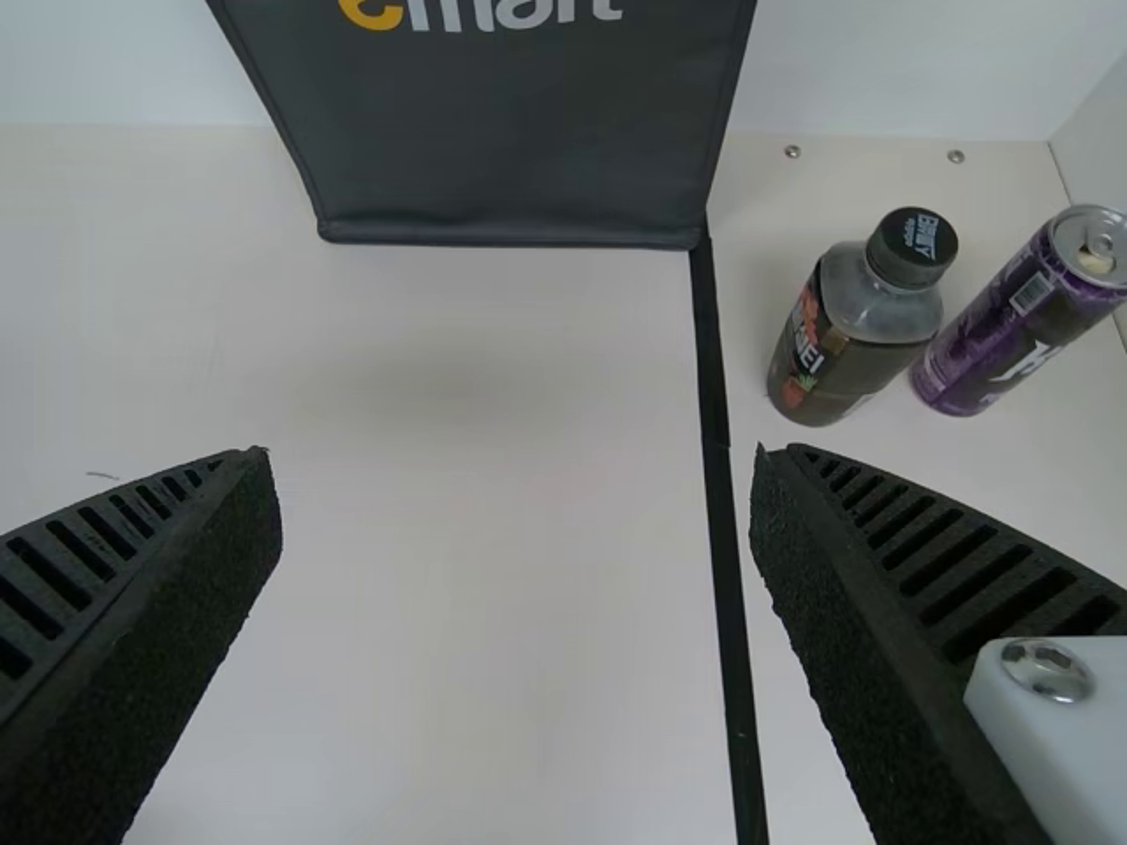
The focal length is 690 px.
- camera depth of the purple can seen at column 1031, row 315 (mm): 386
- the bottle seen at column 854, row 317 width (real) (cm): 7.5
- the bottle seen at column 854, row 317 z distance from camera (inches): 14.7
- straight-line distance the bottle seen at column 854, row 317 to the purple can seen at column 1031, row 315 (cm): 10.6
